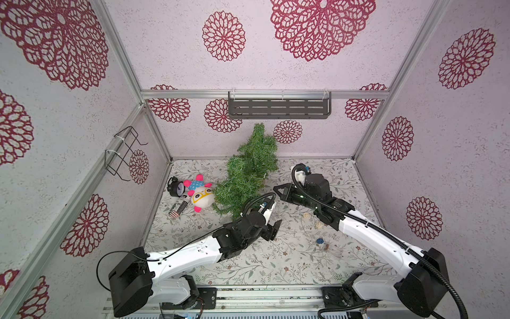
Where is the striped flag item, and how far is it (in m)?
(176, 211), 0.965 m
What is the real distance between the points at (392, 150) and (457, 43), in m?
0.446
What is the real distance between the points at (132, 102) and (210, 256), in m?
0.819
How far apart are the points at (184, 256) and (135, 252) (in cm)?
10.7
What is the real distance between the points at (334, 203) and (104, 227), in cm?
82.9
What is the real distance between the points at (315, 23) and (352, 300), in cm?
100.7
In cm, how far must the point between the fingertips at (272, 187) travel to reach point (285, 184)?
6.6
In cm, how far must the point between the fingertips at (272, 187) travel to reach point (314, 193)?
20.1
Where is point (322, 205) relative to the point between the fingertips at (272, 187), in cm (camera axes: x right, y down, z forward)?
13.3, 4.6, -16.9
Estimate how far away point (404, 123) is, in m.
0.891
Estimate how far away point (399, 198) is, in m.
0.923
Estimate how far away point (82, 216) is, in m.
0.650
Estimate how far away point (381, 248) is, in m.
0.470
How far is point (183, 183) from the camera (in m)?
1.038
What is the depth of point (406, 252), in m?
0.437
